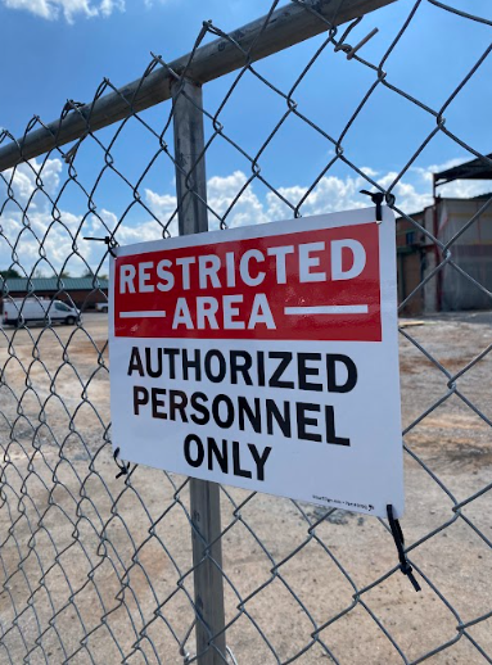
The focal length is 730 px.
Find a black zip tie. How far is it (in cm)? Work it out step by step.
Location: (401, 548)
Edge pixels: (388, 505), (416, 591)
Apparent size = sqrt((416 - 388)**2 + (591 - 505)**2) = 90 px
Physical size ~ 7.9 cm
Distance = focal length * physical size / apparent size = 730 * 7.9 / 90 = 64.1 cm
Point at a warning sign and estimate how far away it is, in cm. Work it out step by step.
Location: (263, 360)
Edge pixels: (112, 293), (400, 419)
Apparent size = sqrt((400 - 112)**2 + (419 - 293)**2) = 314 px
Physical size ~ 30.4 cm
Distance = focal length * physical size / apparent size = 730 * 30.4 / 314 = 70.7 cm
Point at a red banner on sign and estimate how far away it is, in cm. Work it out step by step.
Location: (256, 288)
Edge pixels: (114, 298), (379, 280)
Apparent size = sqrt((379 - 114)**2 + (298 - 280)**2) = 266 px
Physical size ~ 25.7 cm
Distance = focal length * physical size / apparent size = 730 * 25.7 / 266 = 70.5 cm
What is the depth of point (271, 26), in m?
0.676
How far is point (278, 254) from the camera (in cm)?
69.6
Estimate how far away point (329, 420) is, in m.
0.671
